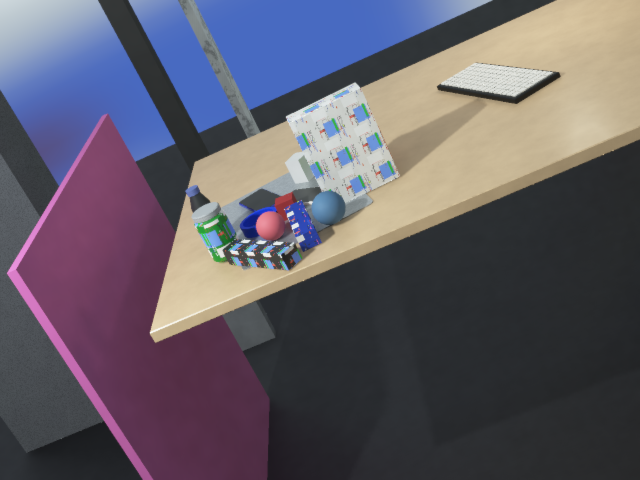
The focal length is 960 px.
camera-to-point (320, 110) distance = 201 cm
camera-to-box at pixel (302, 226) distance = 198 cm
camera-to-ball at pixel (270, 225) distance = 205 cm
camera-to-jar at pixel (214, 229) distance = 206 cm
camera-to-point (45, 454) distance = 361 cm
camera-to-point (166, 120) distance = 415 cm
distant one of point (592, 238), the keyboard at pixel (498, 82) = point (592, 238)
